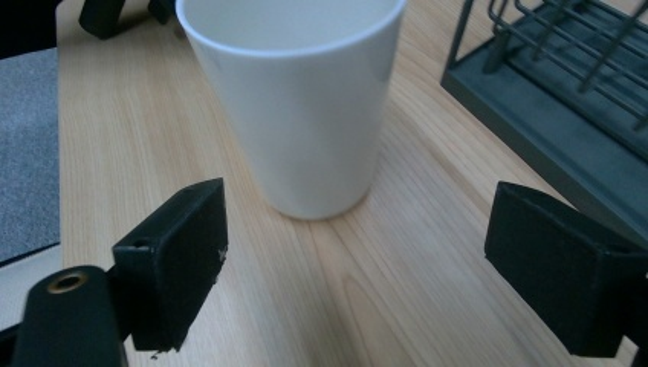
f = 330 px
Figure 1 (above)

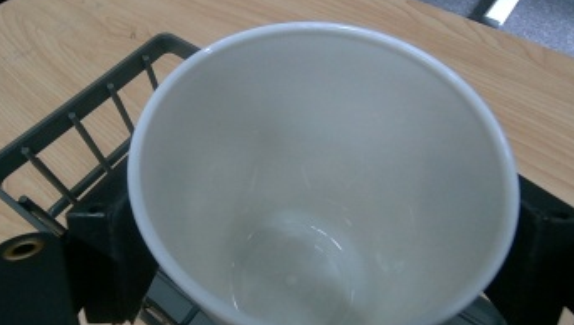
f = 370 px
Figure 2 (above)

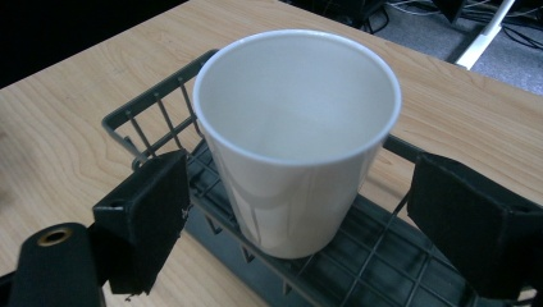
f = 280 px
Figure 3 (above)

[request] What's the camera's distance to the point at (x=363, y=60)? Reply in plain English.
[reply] The camera is 0.113 meters from the point at (x=363, y=60).
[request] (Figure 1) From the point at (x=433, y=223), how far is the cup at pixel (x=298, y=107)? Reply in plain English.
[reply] roughly 0.100 meters
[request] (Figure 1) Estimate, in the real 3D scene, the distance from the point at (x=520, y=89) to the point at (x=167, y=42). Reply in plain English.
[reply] Looks like 0.265 meters.
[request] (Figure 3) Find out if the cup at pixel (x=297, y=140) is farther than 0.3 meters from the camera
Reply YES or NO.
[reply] NO.
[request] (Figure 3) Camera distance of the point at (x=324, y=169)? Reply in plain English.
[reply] Estimated at 0.080 meters.
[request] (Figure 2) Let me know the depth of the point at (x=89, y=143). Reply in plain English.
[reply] The depth is 0.147 meters.
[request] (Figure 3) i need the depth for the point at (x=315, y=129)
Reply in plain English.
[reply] 0.150 meters or so.
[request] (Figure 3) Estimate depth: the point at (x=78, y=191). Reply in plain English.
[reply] About 0.247 meters from the camera.
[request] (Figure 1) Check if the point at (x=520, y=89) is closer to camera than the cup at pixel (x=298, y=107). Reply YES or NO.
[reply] NO.
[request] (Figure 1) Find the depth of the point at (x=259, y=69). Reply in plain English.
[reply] Looks like 0.092 meters.
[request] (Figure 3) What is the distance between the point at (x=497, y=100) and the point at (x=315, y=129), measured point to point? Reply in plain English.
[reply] Close to 0.282 meters.
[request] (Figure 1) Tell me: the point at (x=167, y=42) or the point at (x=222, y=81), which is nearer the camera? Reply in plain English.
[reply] The point at (x=222, y=81) is closer.
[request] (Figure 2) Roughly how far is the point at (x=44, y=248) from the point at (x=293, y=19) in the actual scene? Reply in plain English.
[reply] approx 0.313 meters
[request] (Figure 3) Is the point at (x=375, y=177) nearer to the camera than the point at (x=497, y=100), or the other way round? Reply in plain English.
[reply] It looks like the point at (x=375, y=177) is nearer.
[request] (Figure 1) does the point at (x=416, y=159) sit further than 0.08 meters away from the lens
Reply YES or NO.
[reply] YES.
